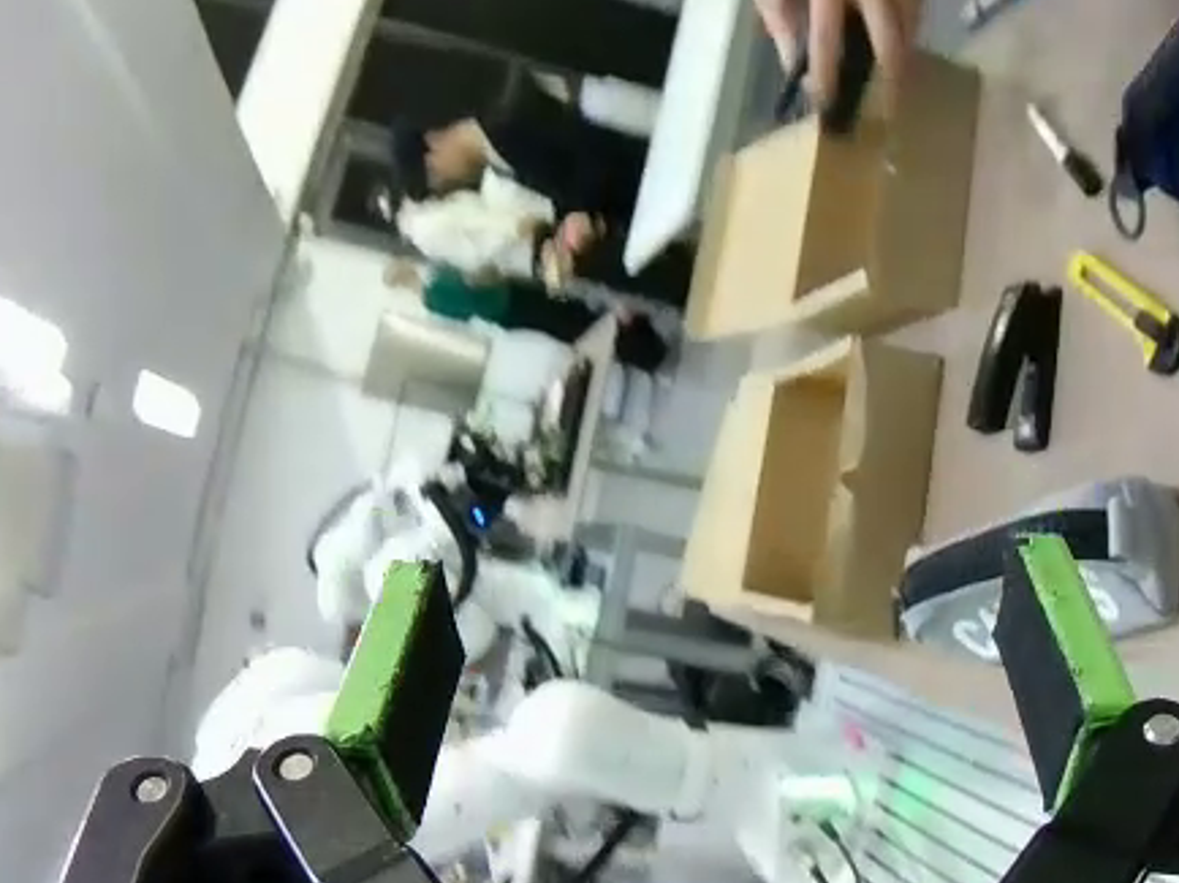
Report the longest visible dimension of the black stapler at (x=1020, y=359). [inches] 4.0
what is distance of the black stapler at (x=1020, y=359) to the camera
[inches] 26.4
